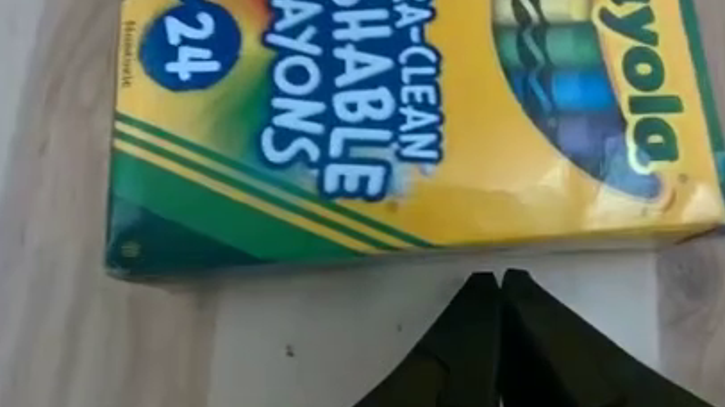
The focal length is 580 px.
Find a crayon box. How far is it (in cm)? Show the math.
Pixel: (413, 81)
Opposite edges: (118, 75), (706, 75)
Span in the image = 706 - 118 = 588 px
Physical span ≈ 9.5 cm
Distance = focal length · physical span / span in the image = 580 · 9.5 / 588 = 9.4 cm
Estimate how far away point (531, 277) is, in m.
0.101
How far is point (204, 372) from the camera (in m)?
0.106
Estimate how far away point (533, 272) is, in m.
0.112
